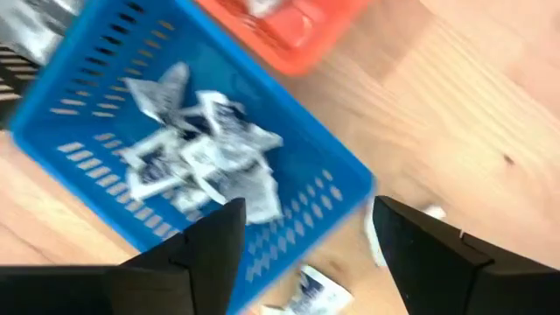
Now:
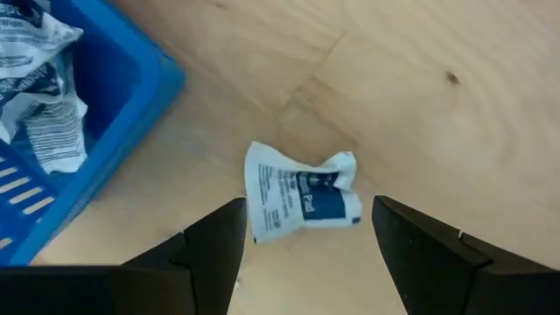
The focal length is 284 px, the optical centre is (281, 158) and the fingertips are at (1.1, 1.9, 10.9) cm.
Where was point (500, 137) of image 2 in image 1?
[543, 198]
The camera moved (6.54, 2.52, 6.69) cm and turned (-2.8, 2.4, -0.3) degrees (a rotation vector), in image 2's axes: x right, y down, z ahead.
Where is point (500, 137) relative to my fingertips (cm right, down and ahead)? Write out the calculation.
Match in image 1: (543, 198)
Lens distortion: small
With the camera's turn undone = (543, 198) rotated by (2.8, -2.4, 0.3) degrees = (520, 184)
Shift in y = 184 - 137 = 47 px
Pixels from centre = 184 - 158 = 26 px
Depth = (focal length * move down - pixels from centre * move ahead) / shift = (284 * 2.52 - 26 * 6.69) / 47 = (715.68 - 173.94) / 47 = 541.74 / 47 = 11.5 cm
Right of the camera = (x - centre x) * depth / focal length = (500 - 281) * 11.5 / 284 = 8.9 cm
Down from the camera = (y - centre y) * depth / focal length = (137 - 158) * 11.5 / 284 = -0.9 cm
Offset = (right, down, depth) - fingertips = (8.9, -0.9, 11.5) - (1.1, 1.9, 10.9) = (7.8, -2.8, 0.6) cm
Between the fingers? no
